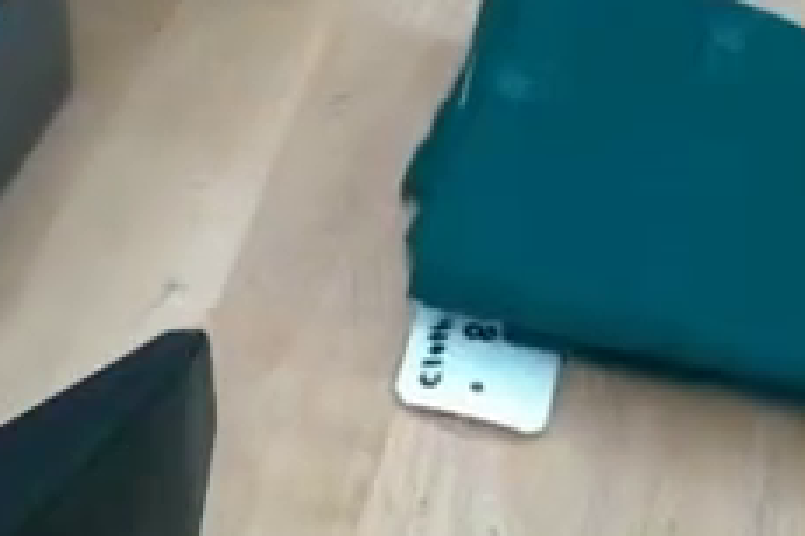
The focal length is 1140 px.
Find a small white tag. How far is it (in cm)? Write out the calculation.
Location: (474, 376)
Endpoints: (404, 352), (554, 388)
Size in pixels = √((554 − 404)² + (388 − 352)²) = 154 px
True size ≈ 3.5 cm
Distance from the camera = focal length × true size / size in pixels = 1140 × 3.5 / 154 = 25.9 cm
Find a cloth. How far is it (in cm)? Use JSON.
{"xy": [705, 190], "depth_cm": 27.9}
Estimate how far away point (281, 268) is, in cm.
27.5
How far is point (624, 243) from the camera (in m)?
0.27
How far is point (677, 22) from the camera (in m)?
0.32
